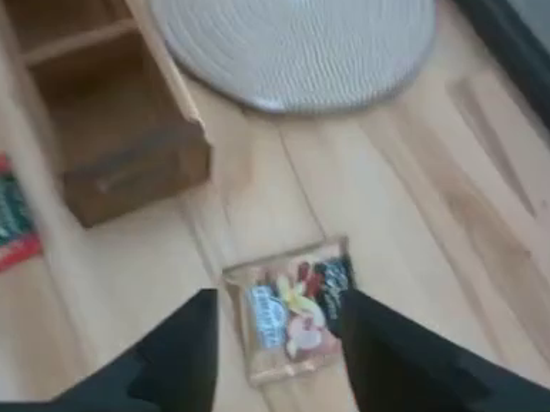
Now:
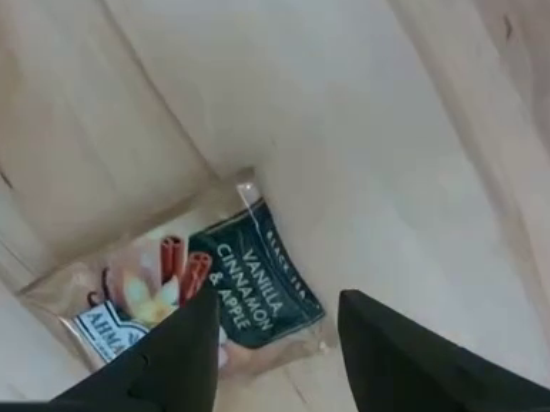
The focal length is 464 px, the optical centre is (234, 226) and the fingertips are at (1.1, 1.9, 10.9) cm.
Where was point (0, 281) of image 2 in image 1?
[205, 271]
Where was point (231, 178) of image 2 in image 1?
[335, 241]
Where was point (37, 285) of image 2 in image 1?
[232, 270]
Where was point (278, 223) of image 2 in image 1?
[356, 268]
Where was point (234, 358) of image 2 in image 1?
[329, 341]
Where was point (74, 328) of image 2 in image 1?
[247, 294]
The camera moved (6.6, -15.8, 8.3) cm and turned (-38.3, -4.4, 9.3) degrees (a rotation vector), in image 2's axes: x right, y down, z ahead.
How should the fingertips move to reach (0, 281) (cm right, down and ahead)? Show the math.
Same point in image 1: (205, 271)
Lens distortion: small
Corrected for the turn = (205, 271) rotated by (38.3, 4.4, -9.3) degrees = (220, -69)
Shift in y = -69 − 281 = -350 px
Pixels from centre = -69 − 226 = -295 px
Depth = (focal length × move down − pixels from centre × move ahead) ÷ shift = (464 × (-15.8) − (-295) × 8.3) ÷ (-350) = (-7331.2 − (-2448.5)) ÷ (-350) = -4882.7 ÷ (-350) = 14.0 cm
Right of the camera = (x − centre x) × depth ÷ focal length = (0 − 234) × 14.0 ÷ 464 = -7.1 cm
Down from the camera = (y − centre y) × depth ÷ focal length = (281 − 226) × 14.0 ÷ 464 = 1.7 cm
Offset = (right, down, depth) − fingertips = (-7.1, 1.7, 14.0) − (1.1, 1.9, 10.9) = (-8.2, -0.2, 3.1) cm
Would closing now pinch that exact spot? no
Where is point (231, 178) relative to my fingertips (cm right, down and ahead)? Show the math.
Same point in image 1: (335, 241)
Lens distortion: small
Corrected for the turn = (335, 241) rotated by (38.3, 4.4, -9.3) degrees = (377, -148)
Shift in y = -148 − 178 = -326 px
Pixels from centre = -148 − 226 = -374 px
Depth = (focal length × move down − pixels from centre × move ahead) ÷ shift = (464 × (-15.8) − (-374) × 8.3) ÷ (-326) = (-7331.2 − (-3104.2)) ÷ (-326) = -4227 ÷ (-326) = 13.0 cm
Right of the camera = (x − centre x) × depth ÷ focal length = (231 − 234) × 13.0 ÷ 464 = -0.1 cm
Down from the camera = (y − centre y) × depth ÷ focal length = (178 − 226) × 13.0 ÷ 464 = -1.3 cm
Offset = (right, down, depth) − fingertips = (-0.1, -1.3, 13.0) − (1.1, 1.9, 10.9) = (-1.2, -3.2, 2.1) cm
Would closing now pinch that exact spot? no
